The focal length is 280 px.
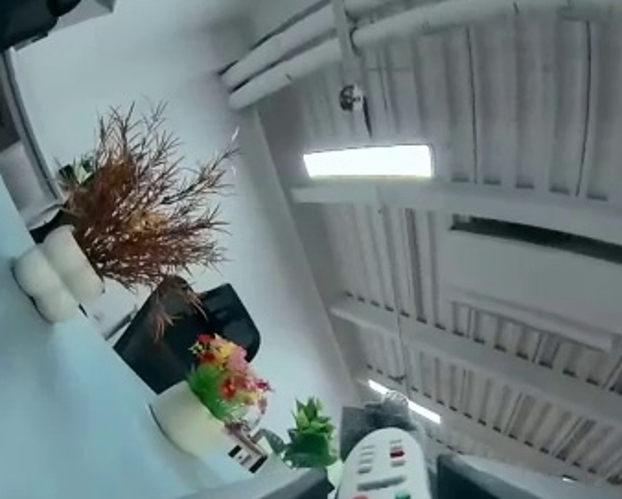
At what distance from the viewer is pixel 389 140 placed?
2.726 m

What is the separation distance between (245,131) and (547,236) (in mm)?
3328

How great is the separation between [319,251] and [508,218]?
2.796 metres

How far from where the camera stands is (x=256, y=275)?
12.114ft

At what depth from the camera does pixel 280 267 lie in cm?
389.6

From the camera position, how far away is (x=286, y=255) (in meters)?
3.926

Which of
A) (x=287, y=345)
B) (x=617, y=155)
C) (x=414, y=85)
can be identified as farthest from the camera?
(x=287, y=345)

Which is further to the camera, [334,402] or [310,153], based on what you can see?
[334,402]

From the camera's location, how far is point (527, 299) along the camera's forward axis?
6.053 ft

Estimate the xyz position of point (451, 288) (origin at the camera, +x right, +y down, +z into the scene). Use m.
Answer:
(1.417, 0.352, 2.572)

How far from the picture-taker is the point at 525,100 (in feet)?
5.314

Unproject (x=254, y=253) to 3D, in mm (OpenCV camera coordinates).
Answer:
(-709, 38, 3658)

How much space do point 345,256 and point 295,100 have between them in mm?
2163

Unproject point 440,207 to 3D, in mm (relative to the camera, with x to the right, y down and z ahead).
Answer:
(1075, -400, 2238)

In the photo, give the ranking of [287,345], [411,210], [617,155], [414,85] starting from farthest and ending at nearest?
[287,345]
[411,210]
[414,85]
[617,155]

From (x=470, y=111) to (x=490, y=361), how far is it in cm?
265.8

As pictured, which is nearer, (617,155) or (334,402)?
(617,155)

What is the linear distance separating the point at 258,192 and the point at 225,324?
2685 mm

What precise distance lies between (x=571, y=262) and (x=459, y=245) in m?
0.943

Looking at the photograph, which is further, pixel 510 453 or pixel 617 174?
pixel 510 453

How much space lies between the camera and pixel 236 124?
3.330 m

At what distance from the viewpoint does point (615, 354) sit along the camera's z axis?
1.512 m

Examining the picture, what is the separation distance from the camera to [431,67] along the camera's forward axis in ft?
6.805
